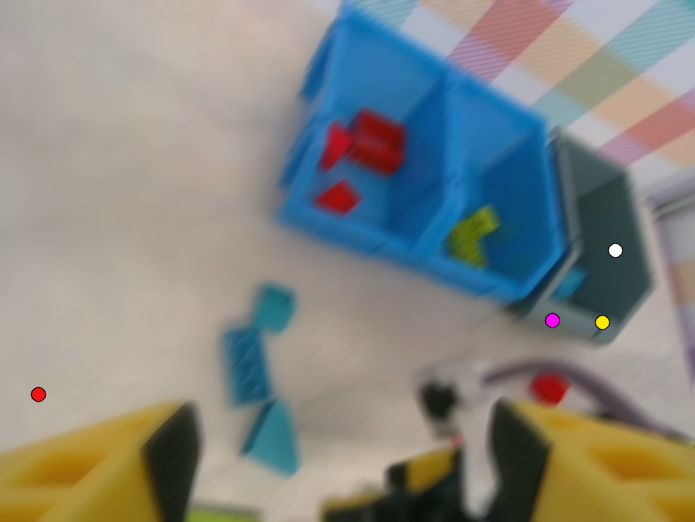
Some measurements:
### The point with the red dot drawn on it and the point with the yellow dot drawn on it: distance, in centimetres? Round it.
60 centimeters

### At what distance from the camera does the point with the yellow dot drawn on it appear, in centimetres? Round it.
54 centimeters

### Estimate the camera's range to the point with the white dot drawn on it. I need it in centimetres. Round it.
58 centimeters

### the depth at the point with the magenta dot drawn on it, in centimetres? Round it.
52 centimeters

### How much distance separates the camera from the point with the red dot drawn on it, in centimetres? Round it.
30 centimeters

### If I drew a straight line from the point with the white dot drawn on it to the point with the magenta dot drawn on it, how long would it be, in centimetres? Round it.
16 centimeters

